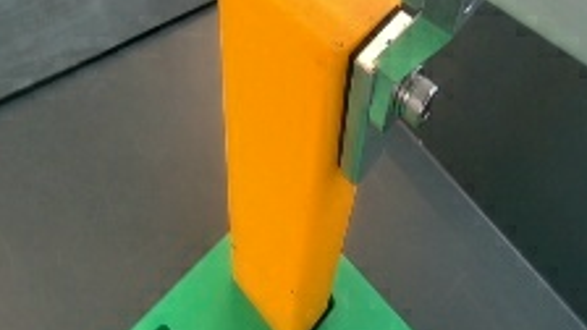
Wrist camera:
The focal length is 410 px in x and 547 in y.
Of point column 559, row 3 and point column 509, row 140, point column 509, row 140 is lower.
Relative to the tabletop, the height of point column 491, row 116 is 5 centimeters.
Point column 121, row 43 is 0 centimeters above the tabletop.
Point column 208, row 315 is 5 centimeters above the tabletop.
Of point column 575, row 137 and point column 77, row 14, point column 575, row 137 is higher.
